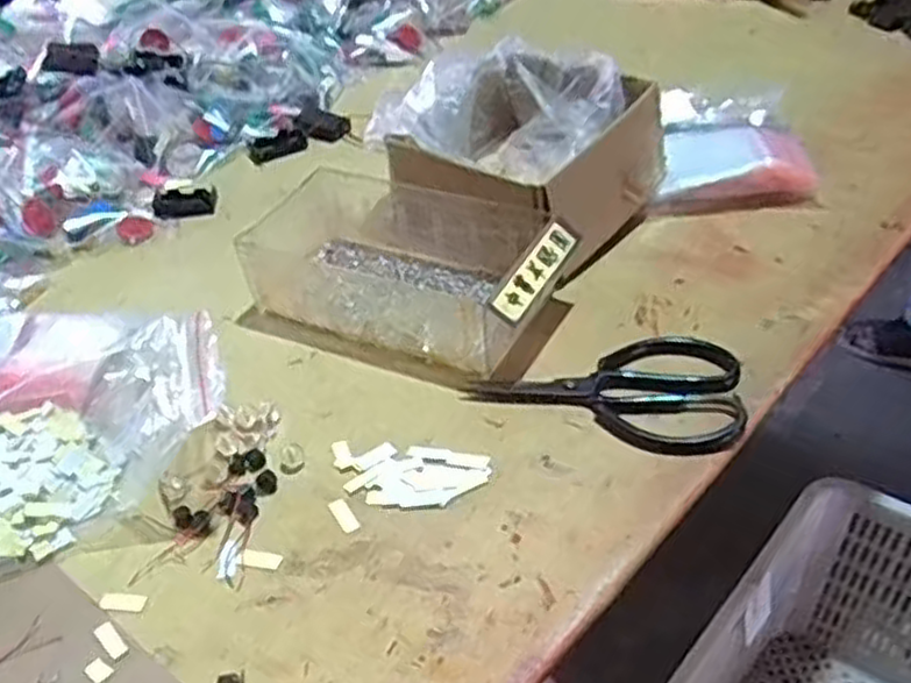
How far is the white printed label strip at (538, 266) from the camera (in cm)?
60.8
